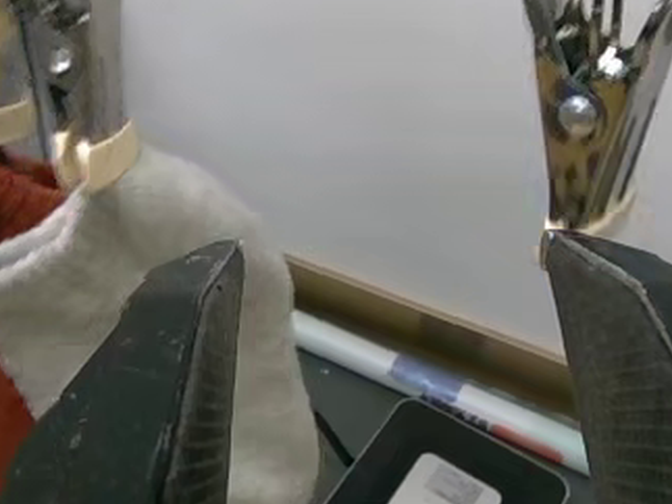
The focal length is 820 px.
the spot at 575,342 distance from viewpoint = 10.1 cm.
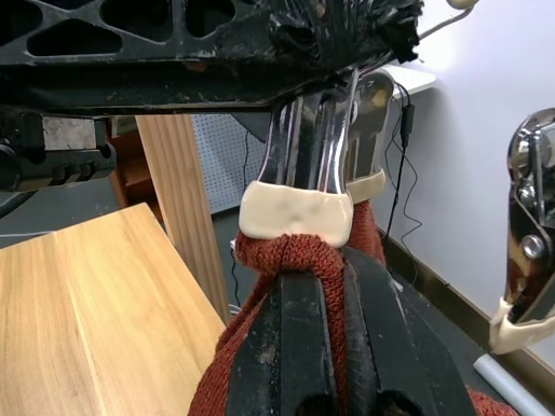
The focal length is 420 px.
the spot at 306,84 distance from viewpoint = 8.9 cm.
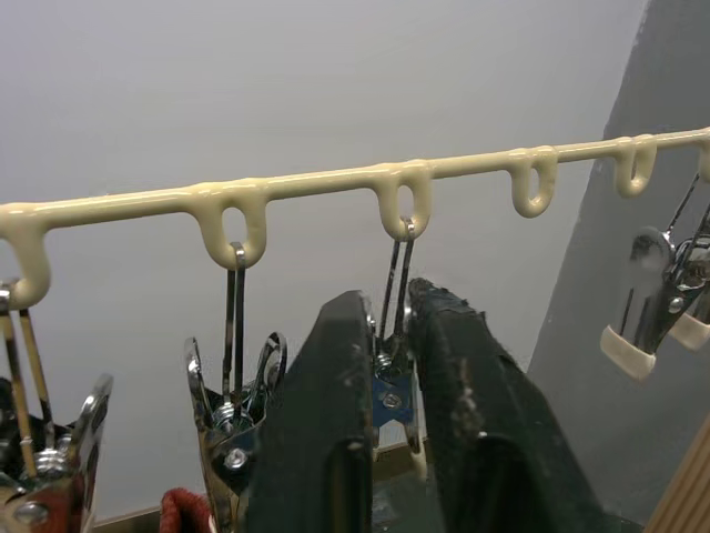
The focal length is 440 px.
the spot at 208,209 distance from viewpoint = 11.1 cm.
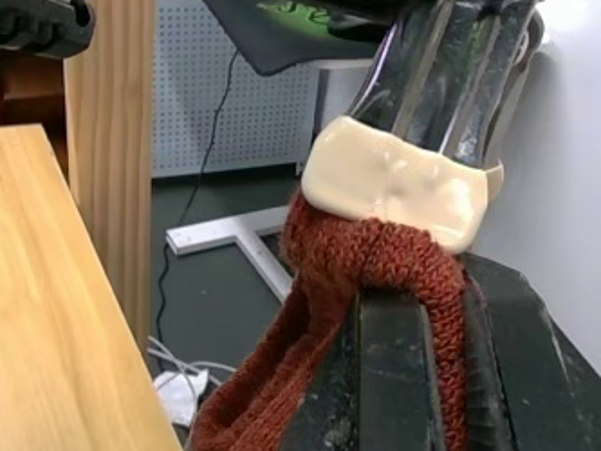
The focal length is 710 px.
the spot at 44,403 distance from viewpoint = 32.2 cm.
